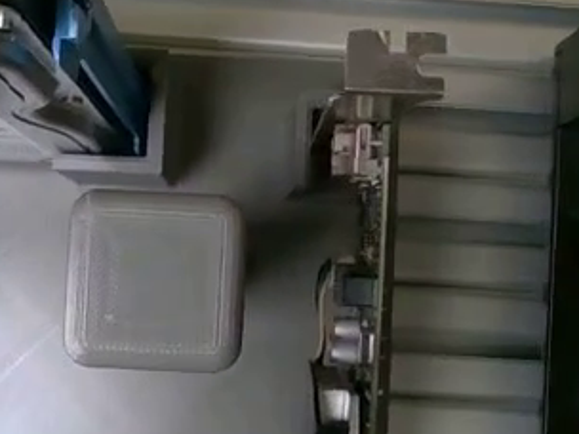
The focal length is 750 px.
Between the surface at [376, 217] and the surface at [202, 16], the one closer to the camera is the surface at [376, 217].
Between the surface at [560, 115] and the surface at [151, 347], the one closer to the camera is the surface at [151, 347].
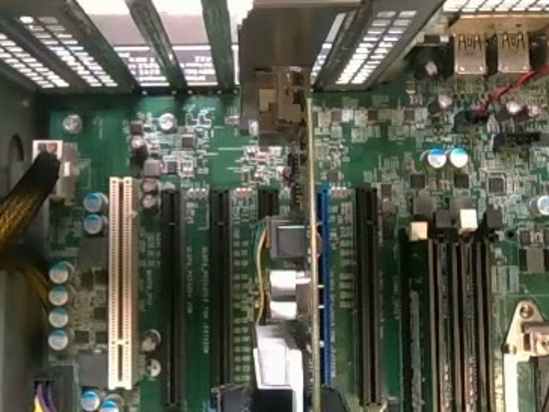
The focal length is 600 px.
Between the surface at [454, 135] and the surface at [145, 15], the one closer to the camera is the surface at [145, 15].
